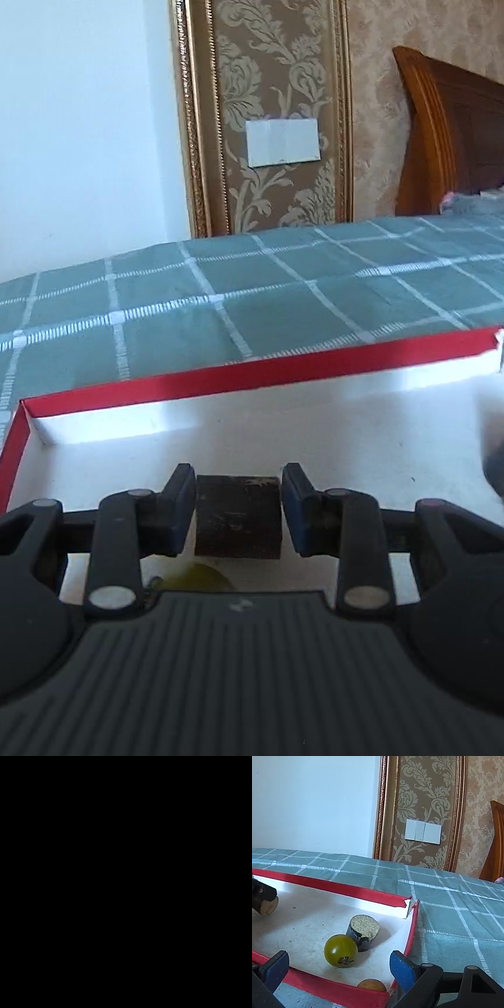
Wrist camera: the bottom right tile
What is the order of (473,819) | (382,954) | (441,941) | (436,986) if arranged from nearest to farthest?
(436,986), (382,954), (441,941), (473,819)

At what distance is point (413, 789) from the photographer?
806 millimetres

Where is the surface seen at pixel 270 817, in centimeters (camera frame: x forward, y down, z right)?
(79.6, -29.9, -45.9)

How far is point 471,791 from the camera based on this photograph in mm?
912

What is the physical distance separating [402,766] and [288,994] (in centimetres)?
86.2

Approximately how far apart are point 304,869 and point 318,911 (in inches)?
8.47

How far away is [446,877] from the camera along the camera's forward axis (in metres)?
0.584

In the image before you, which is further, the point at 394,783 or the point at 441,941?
the point at 394,783

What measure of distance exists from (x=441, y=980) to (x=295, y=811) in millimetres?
895

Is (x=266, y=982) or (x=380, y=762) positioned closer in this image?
(x=266, y=982)

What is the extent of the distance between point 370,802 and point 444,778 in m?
0.363

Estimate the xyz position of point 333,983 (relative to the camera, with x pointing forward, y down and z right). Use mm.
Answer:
(140, 76, -32)

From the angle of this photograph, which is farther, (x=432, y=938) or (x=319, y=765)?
(x=319, y=765)

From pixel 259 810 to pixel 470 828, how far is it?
1.017 metres

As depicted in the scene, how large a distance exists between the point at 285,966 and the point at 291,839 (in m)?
0.844

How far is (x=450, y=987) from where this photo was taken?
0.084 m

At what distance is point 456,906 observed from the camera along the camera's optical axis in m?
0.401

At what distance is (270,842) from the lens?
2.733ft

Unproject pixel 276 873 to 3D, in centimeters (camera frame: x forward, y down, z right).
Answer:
(34.5, -1.8, -18.2)

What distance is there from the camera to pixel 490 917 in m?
0.378

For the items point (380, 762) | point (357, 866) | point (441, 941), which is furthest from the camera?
point (380, 762)

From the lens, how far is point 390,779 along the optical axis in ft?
2.504

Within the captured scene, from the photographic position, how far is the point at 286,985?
160 mm
